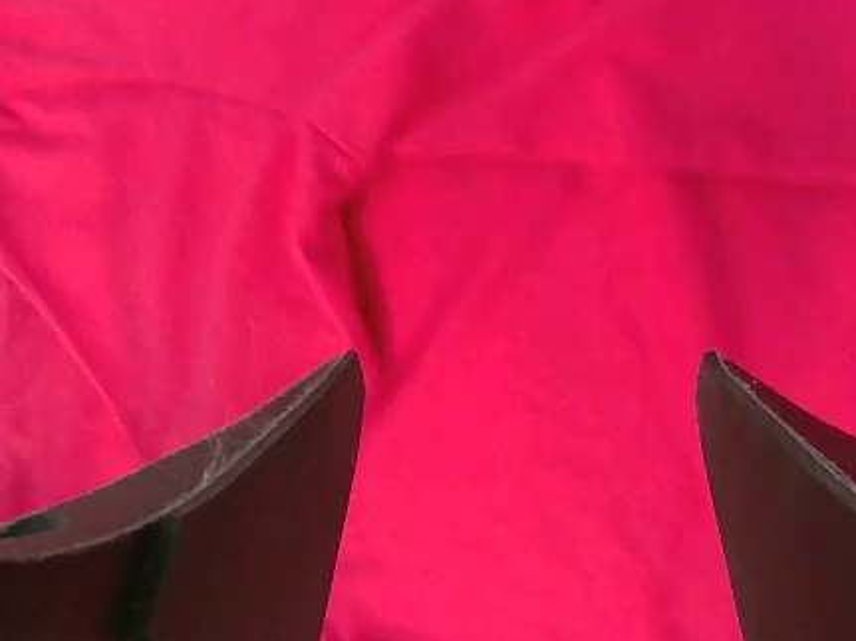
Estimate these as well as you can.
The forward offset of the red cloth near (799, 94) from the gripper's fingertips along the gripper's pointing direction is 0.105 m.
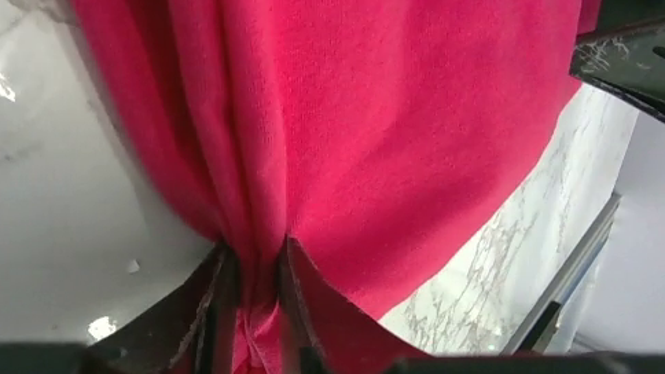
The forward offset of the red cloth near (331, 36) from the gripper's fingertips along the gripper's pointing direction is 0.034 m.
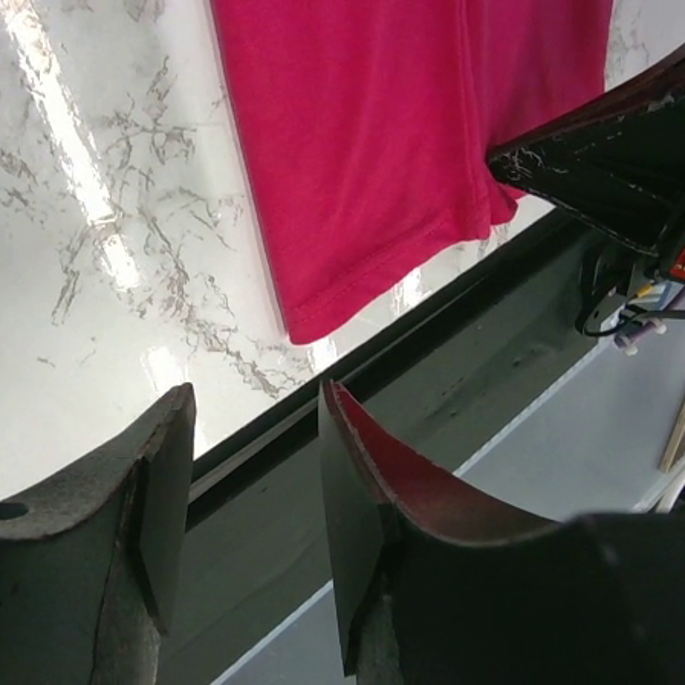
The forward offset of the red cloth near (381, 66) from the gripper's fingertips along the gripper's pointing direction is 0.131 m.
